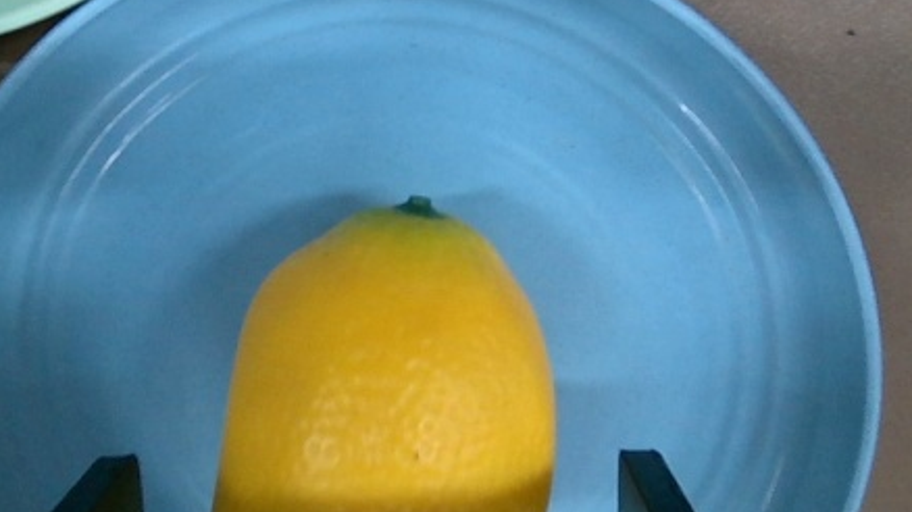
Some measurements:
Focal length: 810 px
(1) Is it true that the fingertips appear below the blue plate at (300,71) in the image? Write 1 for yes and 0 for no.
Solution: 1
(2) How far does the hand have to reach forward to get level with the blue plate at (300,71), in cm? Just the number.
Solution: 0.8
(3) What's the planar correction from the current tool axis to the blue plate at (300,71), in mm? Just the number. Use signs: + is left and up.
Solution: [+16, +80]
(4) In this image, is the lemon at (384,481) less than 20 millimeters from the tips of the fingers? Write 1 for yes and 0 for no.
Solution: 0
